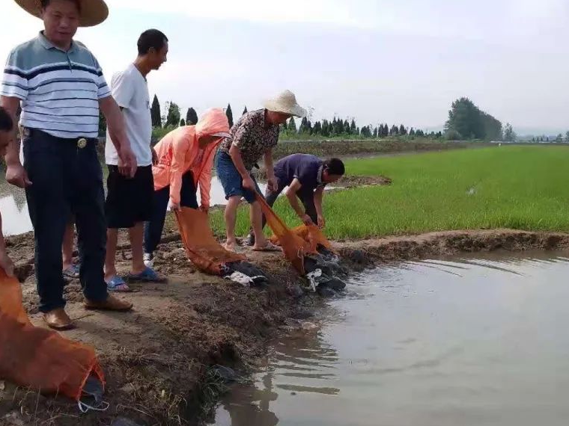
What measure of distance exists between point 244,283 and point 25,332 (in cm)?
224

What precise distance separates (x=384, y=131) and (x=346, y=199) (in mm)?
60544

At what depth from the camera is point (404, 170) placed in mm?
19020

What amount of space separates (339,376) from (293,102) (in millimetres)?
2450

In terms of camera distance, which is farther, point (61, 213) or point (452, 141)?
point (452, 141)

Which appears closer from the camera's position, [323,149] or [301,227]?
[301,227]

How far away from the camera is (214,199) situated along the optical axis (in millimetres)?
12992

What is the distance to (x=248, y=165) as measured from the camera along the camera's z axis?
5.16 m

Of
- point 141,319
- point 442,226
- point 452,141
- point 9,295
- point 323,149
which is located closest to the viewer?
point 9,295

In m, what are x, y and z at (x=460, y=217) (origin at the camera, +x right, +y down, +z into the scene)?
(2.45, 0.06, 8.50)

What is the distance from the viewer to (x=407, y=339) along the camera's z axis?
395 centimetres

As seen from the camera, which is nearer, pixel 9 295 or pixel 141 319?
pixel 9 295

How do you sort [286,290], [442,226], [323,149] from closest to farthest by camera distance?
[286,290]
[442,226]
[323,149]

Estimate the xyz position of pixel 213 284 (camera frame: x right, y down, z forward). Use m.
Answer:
(-0.51, 0.52, 4.32)

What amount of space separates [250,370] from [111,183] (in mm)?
1440

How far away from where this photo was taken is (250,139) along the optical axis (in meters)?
5.01

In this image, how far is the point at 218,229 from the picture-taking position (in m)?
7.05

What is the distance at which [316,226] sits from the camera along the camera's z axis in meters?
5.69

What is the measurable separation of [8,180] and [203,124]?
193 cm

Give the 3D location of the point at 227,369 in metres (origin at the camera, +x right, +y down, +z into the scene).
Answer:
(-0.32, 0.88, 3.35)

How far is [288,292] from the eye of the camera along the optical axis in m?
4.93

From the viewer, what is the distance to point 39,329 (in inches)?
94.3

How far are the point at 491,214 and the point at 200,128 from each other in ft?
18.0
